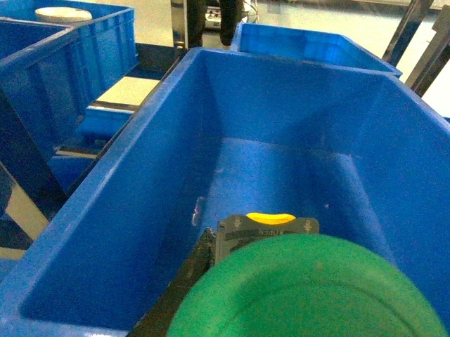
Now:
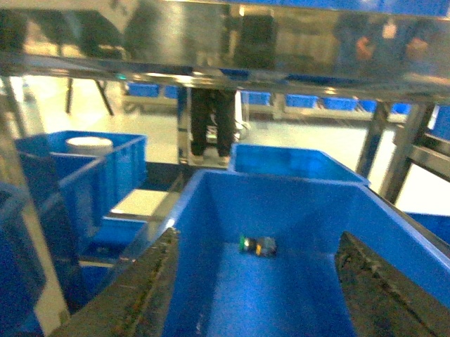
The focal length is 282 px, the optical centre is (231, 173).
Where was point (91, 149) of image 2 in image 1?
[65, 22]
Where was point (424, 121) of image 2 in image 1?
out of view
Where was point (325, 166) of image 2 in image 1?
[346, 54]
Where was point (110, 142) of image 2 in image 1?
[88, 15]
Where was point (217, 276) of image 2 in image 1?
[214, 173]
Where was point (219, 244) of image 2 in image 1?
[217, 139]
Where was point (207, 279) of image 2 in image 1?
[203, 174]
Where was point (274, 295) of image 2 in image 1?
[275, 194]
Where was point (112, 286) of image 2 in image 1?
on the gripper
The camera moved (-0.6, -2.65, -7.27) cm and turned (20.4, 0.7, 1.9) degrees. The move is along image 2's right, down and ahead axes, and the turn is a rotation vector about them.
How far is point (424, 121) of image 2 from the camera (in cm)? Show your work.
In image 1: out of view, so can't triangulate
Depth ≈ 87.9 cm
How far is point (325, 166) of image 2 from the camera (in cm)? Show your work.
In image 1: (346, 54)
Lens distortion: small
Without the rotation = (346, 54) rotated by (-20.4, -0.7, -1.9) degrees = (331, 158)
Disparity in y = 158 - 166 = -8 px, too small to triangulate
Depth ≈ 93.2 cm
